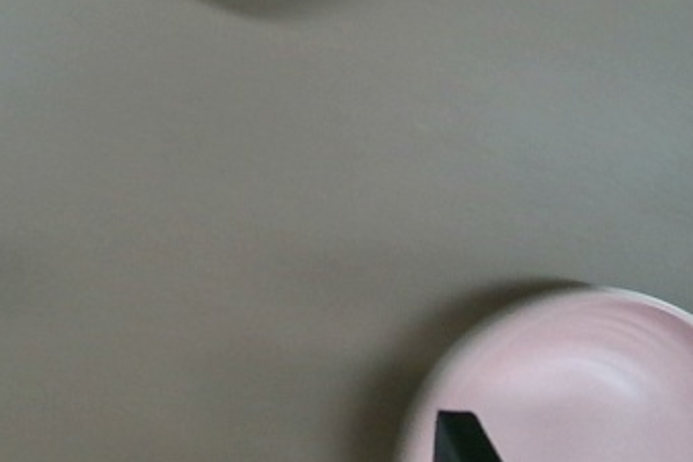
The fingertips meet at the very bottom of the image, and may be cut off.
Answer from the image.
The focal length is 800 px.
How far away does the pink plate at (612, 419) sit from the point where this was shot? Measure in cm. 40.6 centimeters.
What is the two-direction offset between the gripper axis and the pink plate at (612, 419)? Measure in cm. Right: 19.6 centimeters, down: 9.7 centimeters.
